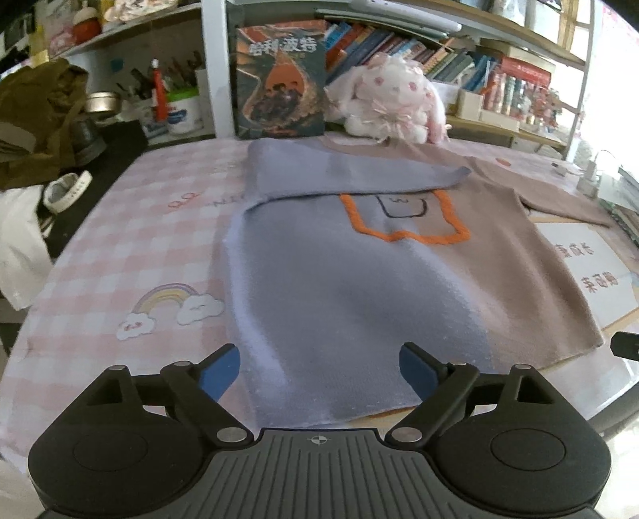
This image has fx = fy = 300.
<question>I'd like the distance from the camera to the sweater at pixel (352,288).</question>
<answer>About 23.6 centimetres</answer>
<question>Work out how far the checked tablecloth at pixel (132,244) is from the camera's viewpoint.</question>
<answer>About 29.7 centimetres</answer>
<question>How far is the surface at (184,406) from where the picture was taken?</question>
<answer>About 6.8 centimetres</answer>
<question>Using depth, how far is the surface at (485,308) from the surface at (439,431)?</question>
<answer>About 19.2 centimetres</answer>
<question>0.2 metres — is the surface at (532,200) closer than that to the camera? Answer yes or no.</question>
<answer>No</answer>
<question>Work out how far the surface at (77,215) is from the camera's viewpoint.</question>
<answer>About 33.0 centimetres</answer>
